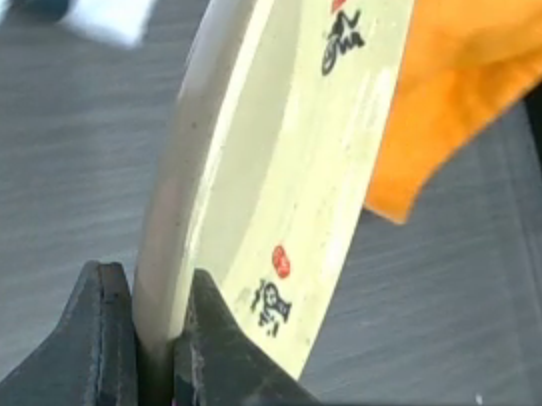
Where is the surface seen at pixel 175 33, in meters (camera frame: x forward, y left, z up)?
(0.398, 0.049, 0.087)

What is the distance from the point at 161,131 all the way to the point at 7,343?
0.13 meters

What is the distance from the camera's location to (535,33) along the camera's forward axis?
17.85 inches

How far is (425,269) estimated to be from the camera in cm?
47.4

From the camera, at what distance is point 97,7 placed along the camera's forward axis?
352mm

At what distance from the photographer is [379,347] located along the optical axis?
17.45 inches

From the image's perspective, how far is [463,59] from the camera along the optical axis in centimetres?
44.2

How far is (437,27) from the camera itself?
0.41 meters

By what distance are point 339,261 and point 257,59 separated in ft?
0.26

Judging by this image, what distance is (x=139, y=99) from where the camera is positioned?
1.243 ft

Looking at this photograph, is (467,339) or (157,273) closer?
(157,273)

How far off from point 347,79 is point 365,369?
0.818 feet

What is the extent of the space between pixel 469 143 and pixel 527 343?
0.13 metres

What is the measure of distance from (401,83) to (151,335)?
1.114 ft

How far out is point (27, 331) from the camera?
12.91 inches

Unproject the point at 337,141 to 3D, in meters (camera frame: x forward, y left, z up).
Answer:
(0.227, -0.018, 0.018)

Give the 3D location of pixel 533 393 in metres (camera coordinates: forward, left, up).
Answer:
(0.510, -0.160, -0.117)

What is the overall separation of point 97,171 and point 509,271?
0.28m

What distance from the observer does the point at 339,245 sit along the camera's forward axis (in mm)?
237
